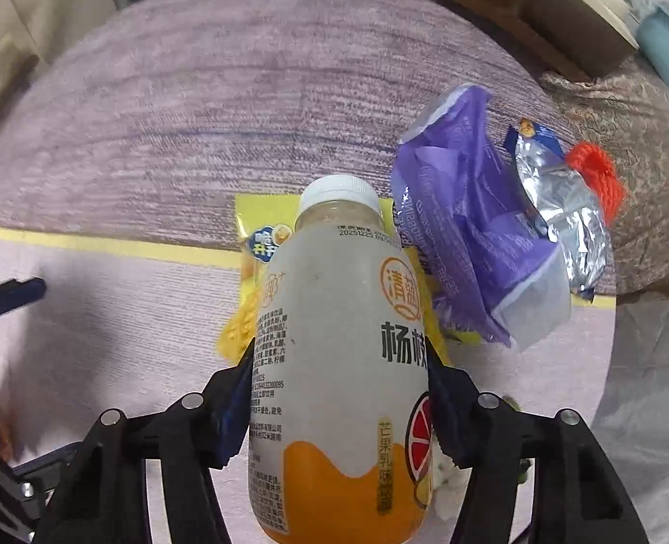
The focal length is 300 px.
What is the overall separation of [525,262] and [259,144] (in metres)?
0.189

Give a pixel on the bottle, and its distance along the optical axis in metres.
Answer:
[339, 341], 0.079 metres

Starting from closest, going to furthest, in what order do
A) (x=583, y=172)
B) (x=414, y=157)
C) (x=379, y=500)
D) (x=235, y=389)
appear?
(x=379, y=500) → (x=235, y=389) → (x=414, y=157) → (x=583, y=172)

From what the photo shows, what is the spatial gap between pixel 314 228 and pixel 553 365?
0.215 m

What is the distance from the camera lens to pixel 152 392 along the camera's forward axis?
6.19 inches

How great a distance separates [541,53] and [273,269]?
602mm

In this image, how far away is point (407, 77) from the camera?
227mm

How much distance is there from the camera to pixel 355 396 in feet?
0.235

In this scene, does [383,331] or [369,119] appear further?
[369,119]

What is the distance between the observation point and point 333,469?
2.41 inches

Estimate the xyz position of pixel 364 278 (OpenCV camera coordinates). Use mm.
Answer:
(9, 2, 90)

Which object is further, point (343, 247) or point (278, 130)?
point (278, 130)

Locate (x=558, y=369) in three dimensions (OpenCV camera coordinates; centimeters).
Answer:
(17.9, 7.9, 18.0)

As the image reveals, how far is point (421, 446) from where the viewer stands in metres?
0.070

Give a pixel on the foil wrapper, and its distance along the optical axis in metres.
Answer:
[562,205], 0.152 metres

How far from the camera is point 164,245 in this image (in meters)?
0.179

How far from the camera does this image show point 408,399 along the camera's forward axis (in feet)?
0.248

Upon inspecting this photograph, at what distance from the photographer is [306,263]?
9.5cm

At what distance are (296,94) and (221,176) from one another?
93 mm
